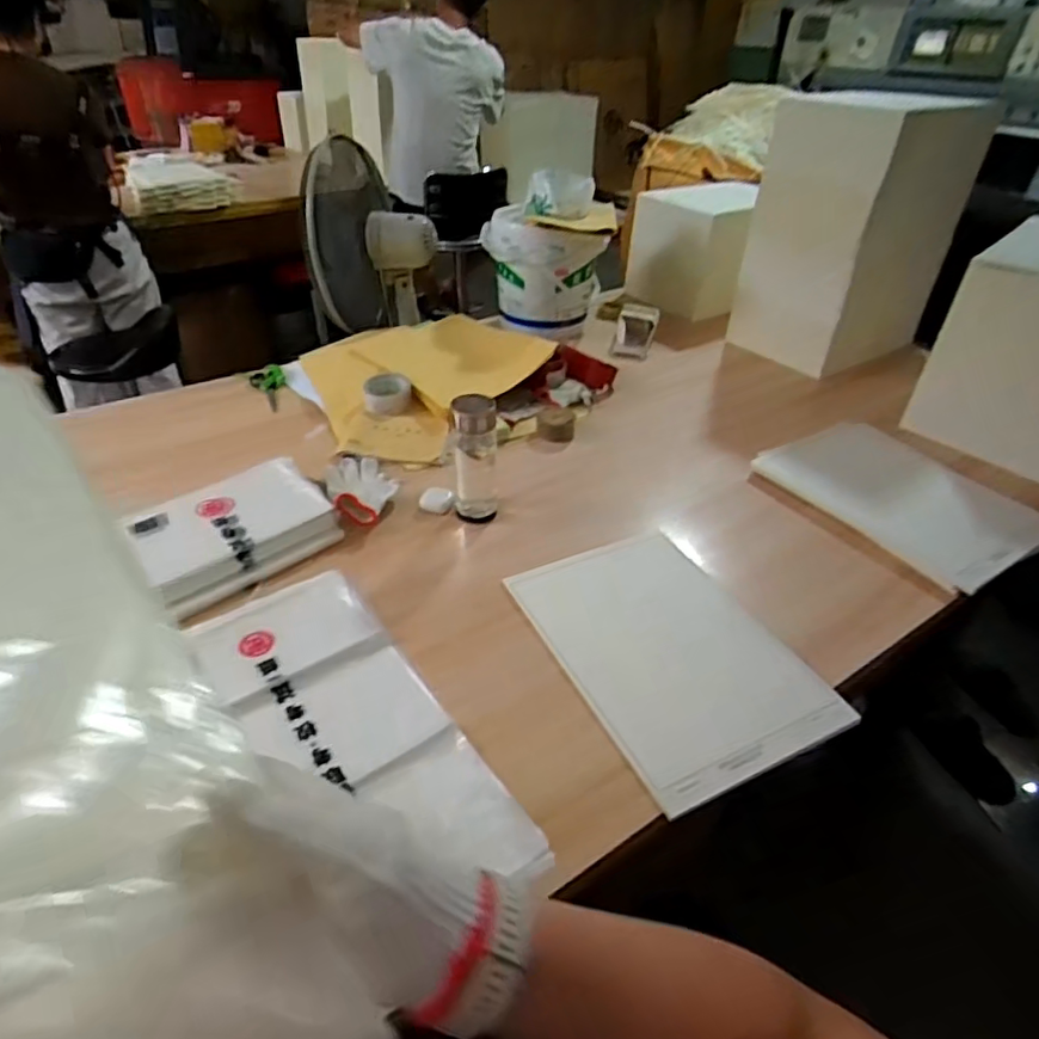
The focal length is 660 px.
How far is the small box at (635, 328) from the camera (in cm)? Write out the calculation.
Endpoints: (641, 304), (630, 359)
Physical size ~ 12.5 cm
Apparent size = sqrt((641 - 630)**2 + (359 - 304)**2) = 56 px
Depth = focal length * physical size / apparent size = 660 * 12.5 / 56 = 147.3 cm
